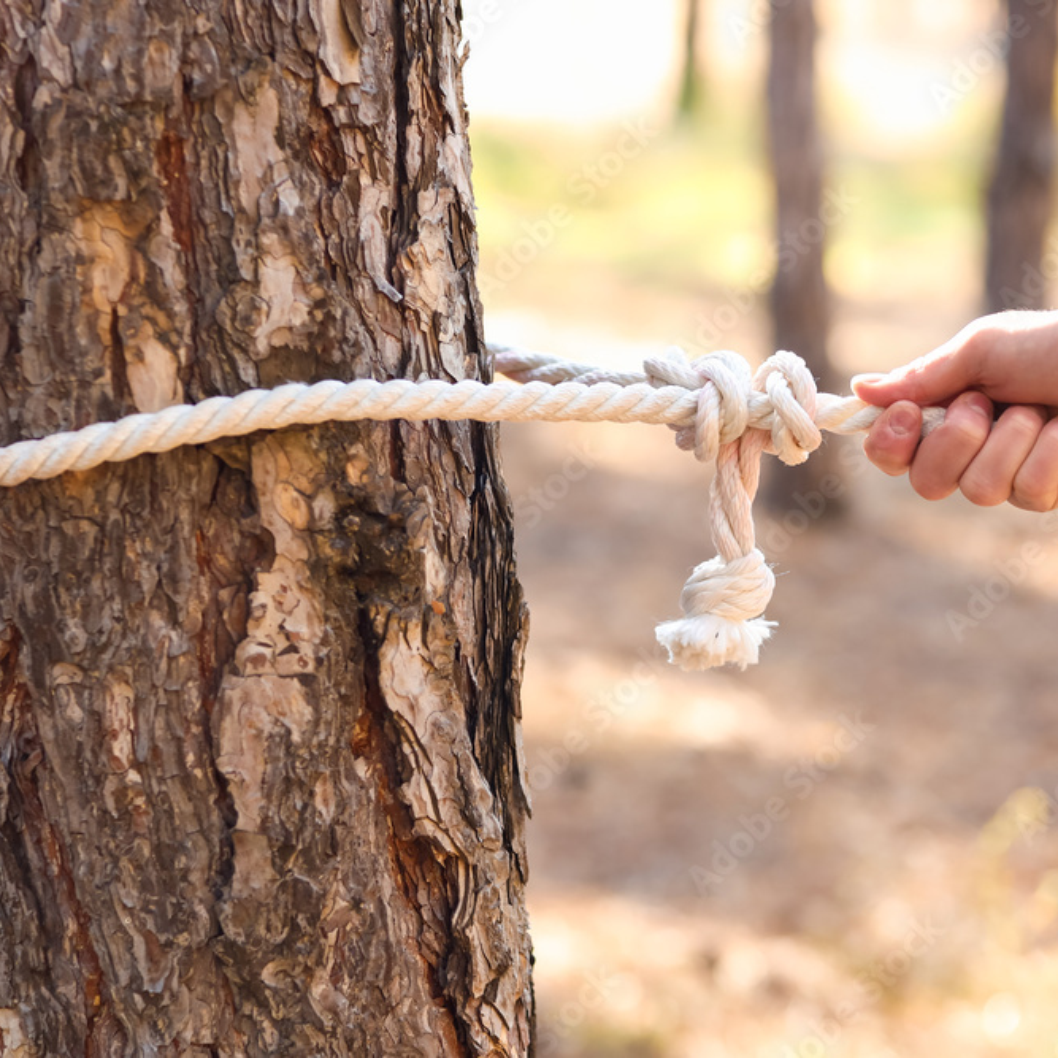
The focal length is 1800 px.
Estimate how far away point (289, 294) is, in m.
0.64
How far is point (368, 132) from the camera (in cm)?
65.3
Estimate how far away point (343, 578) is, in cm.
66.0
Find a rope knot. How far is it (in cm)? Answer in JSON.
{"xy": [732, 497], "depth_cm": 73.2}
